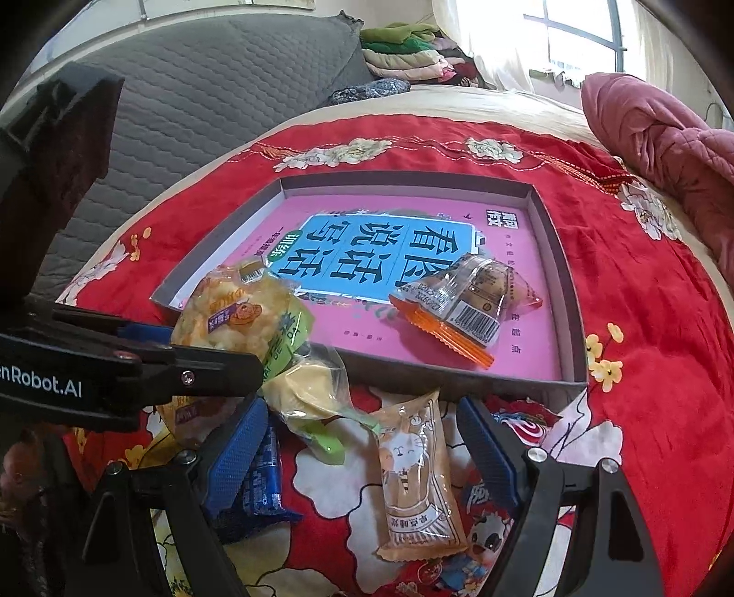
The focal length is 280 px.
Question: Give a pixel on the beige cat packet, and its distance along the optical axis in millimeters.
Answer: 415,478, 97 mm

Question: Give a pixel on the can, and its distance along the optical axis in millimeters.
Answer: can not visible

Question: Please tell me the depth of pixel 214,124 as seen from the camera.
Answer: 602 mm

